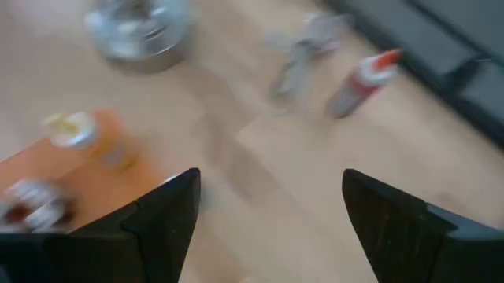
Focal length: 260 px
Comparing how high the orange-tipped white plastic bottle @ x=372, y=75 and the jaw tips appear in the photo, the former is higher.
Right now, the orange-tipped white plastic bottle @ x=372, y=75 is 202 millimeters from the gripper tips.
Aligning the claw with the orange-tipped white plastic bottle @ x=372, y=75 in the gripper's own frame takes 110 millimeters to the right and 29 millimeters up.
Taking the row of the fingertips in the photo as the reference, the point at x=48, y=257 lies below it.
